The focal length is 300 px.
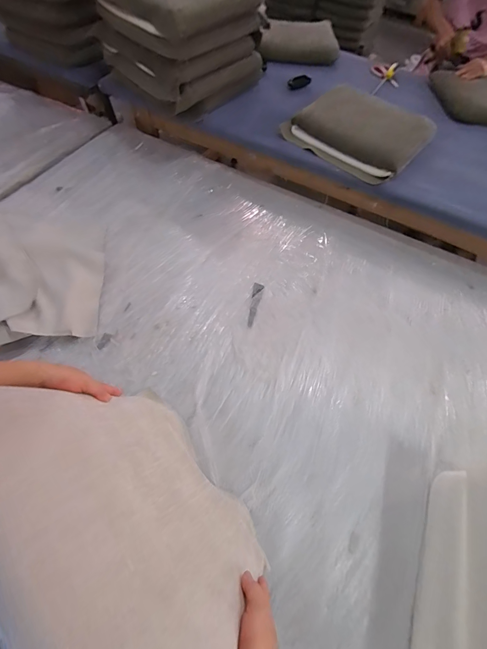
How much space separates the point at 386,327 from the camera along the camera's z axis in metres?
0.88

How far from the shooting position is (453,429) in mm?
747

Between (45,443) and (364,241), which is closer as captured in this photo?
(45,443)

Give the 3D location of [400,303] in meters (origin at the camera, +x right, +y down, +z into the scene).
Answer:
(0.487, -0.066, 0.925)

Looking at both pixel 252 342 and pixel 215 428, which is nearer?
pixel 215 428

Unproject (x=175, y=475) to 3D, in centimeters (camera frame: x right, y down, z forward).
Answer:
(-11.8, 26.5, 52.0)

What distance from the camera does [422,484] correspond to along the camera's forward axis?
675 millimetres

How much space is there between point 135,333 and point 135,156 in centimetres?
79.2

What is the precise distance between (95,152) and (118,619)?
143.3 cm

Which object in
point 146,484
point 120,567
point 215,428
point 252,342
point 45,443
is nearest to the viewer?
point 120,567

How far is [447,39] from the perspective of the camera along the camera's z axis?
1.40 metres

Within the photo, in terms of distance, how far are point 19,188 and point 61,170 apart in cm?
16.3

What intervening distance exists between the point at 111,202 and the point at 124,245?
0.23 metres

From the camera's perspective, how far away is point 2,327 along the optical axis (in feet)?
2.51

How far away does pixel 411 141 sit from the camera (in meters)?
1.04

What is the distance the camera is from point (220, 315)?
34.27 inches

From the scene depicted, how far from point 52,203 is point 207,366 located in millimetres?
822

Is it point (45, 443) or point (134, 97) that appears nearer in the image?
point (45, 443)

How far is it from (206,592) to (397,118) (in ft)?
4.68

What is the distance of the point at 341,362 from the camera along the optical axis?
81.4 cm

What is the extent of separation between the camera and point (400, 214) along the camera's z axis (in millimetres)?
1056

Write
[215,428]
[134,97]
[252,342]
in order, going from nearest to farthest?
[215,428], [252,342], [134,97]

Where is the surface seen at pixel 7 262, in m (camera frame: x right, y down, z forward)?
(-0.637, -0.168, 0.803)
